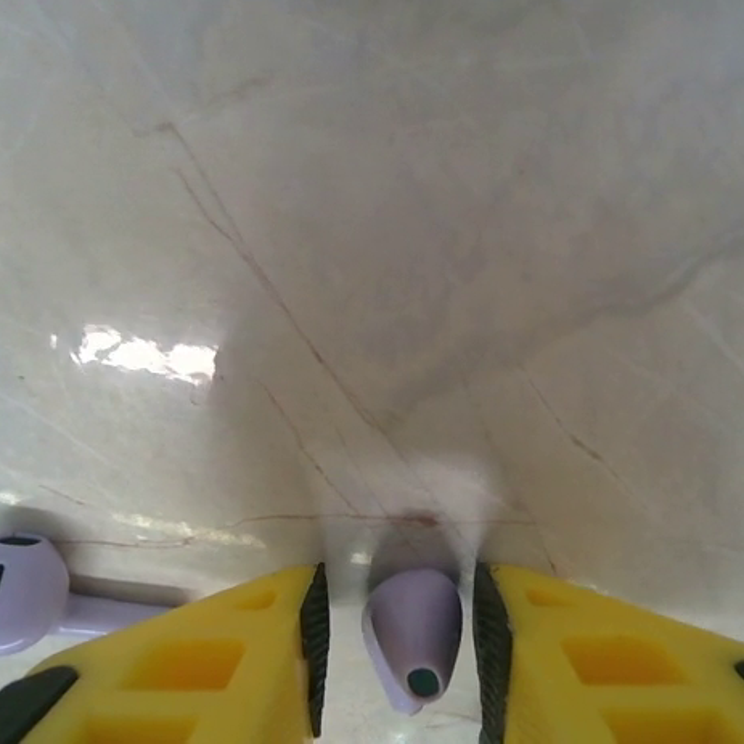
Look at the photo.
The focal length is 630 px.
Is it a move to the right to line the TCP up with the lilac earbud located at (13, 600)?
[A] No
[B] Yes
A
